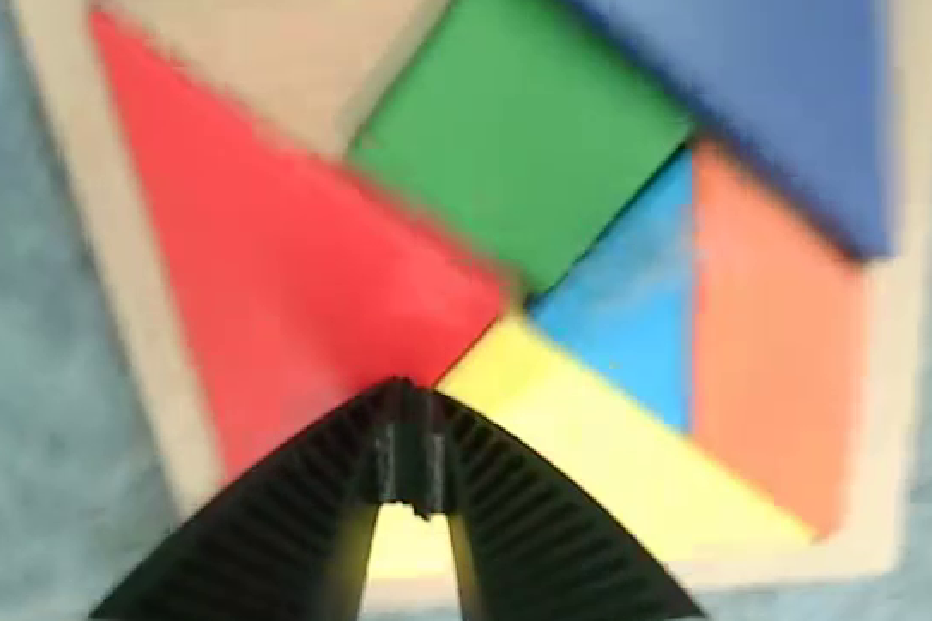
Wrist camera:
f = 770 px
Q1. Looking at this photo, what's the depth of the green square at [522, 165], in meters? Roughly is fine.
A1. approximately 0.11 meters

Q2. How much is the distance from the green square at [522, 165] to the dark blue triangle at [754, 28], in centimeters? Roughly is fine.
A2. approximately 3 centimeters

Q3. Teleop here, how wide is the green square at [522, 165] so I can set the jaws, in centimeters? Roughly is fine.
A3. approximately 4 centimeters

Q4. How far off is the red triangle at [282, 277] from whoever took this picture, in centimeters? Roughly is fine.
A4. approximately 11 centimeters

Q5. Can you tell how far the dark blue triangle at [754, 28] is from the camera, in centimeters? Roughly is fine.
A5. approximately 10 centimeters

